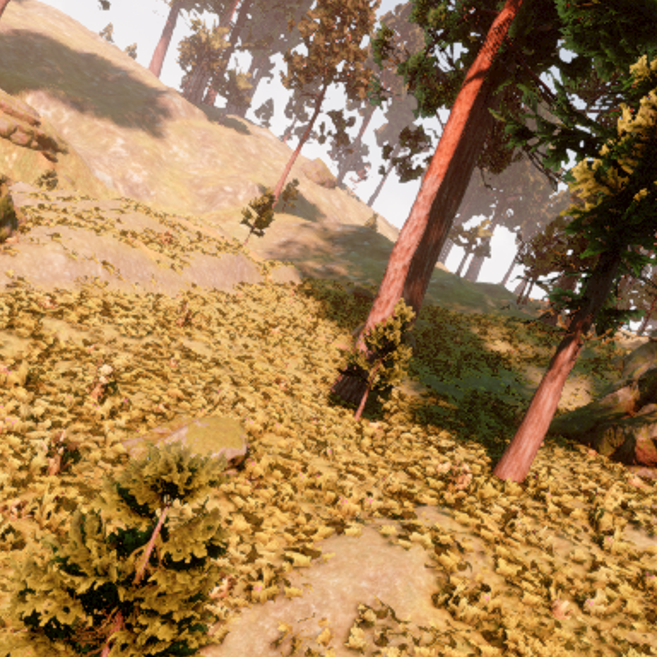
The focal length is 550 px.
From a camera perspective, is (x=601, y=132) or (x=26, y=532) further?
(x=601, y=132)

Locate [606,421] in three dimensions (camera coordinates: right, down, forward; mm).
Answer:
(8740, 2948, 16248)

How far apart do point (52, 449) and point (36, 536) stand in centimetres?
193

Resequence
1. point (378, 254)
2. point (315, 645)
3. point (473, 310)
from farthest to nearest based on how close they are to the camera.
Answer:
1. point (378, 254)
2. point (473, 310)
3. point (315, 645)

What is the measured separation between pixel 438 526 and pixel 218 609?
3.96 metres

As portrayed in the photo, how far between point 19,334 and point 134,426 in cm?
502

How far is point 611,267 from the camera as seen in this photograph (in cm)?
1270

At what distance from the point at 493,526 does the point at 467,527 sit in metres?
0.59

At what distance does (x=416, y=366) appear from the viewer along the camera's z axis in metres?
22.5

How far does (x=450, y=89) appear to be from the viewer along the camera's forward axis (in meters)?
20.3

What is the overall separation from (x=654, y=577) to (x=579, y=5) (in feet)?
40.1

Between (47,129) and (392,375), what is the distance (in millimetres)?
41788

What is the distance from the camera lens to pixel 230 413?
43.2 feet

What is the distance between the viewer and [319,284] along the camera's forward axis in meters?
37.8

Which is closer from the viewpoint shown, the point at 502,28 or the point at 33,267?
the point at 502,28

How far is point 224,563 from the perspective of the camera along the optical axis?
7.98m

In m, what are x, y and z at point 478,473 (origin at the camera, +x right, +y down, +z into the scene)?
(3.75, 3.62, 13.03)

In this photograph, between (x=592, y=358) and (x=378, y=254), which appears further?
(x=378, y=254)

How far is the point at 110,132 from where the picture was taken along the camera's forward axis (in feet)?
189

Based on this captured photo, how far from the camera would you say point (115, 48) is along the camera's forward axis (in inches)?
3392

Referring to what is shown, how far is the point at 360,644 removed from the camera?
672 cm

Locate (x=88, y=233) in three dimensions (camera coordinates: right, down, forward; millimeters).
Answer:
(-8721, -3339, 21481)

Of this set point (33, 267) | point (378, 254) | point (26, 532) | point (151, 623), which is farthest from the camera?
point (378, 254)
